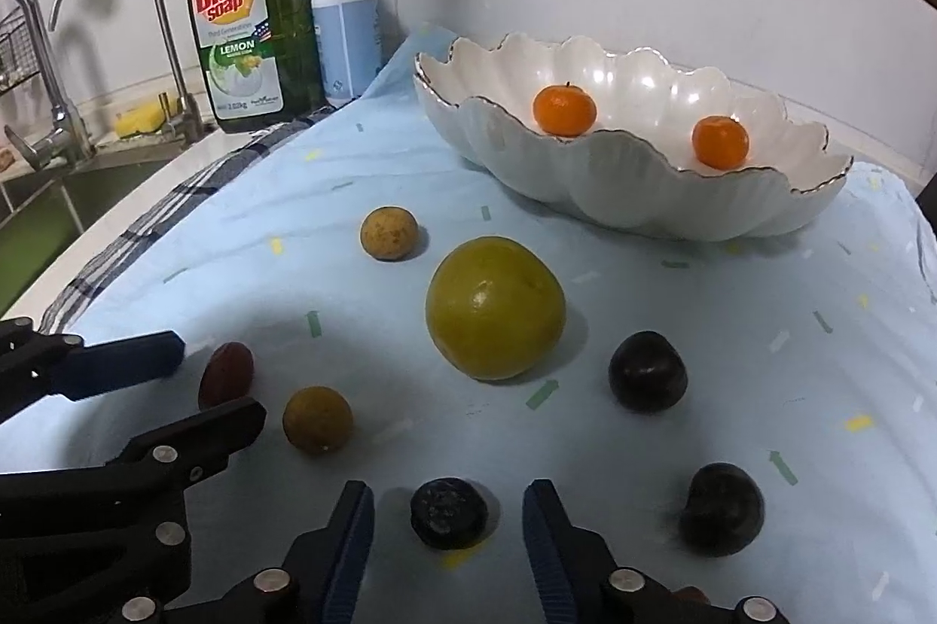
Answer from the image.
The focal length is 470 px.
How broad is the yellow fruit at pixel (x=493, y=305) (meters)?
about 0.046m
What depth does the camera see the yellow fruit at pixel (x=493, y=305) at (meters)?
about 0.140m
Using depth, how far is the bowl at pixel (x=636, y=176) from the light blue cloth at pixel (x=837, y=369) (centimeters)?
about 13.1cm
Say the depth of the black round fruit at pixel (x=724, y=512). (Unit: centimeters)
about 11.0cm
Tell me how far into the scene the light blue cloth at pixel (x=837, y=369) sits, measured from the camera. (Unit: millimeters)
about 160mm
